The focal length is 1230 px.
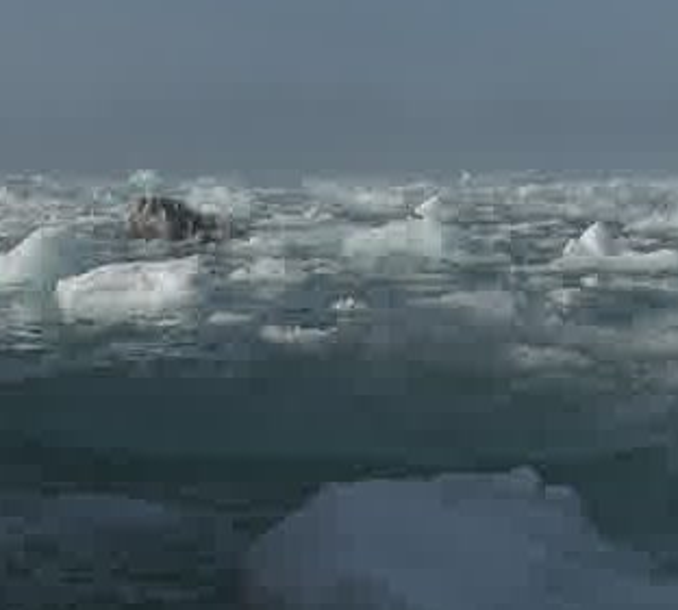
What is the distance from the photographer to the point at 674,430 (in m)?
7.29

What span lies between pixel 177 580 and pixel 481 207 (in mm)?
32104

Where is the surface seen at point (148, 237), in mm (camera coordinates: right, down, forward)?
(-3247, -1143, 21385)

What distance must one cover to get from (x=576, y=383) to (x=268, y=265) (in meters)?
7.74

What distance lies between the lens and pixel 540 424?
773cm

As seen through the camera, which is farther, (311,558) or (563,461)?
(563,461)

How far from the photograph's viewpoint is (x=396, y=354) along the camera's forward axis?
9.85 meters

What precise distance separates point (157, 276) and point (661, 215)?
60.8 feet

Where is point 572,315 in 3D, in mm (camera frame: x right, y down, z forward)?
(2319, 107, 12115)

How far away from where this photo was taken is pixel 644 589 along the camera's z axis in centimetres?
437

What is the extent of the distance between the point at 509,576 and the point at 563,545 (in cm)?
54

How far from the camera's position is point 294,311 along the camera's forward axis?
491 inches

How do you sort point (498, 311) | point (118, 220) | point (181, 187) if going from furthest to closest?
point (181, 187), point (118, 220), point (498, 311)

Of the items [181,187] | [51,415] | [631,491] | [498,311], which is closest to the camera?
[631,491]

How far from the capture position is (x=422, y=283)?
15.4 metres

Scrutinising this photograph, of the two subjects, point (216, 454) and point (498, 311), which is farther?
point (498, 311)

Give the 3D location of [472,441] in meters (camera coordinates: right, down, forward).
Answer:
(0.80, 0.82, 7.34)

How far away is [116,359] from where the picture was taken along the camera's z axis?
393 inches

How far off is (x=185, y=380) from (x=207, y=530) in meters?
3.58

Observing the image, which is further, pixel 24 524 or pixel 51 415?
pixel 51 415

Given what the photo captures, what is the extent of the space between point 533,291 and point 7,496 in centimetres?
928

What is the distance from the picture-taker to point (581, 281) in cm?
1554

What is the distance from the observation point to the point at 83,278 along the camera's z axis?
13.7 m
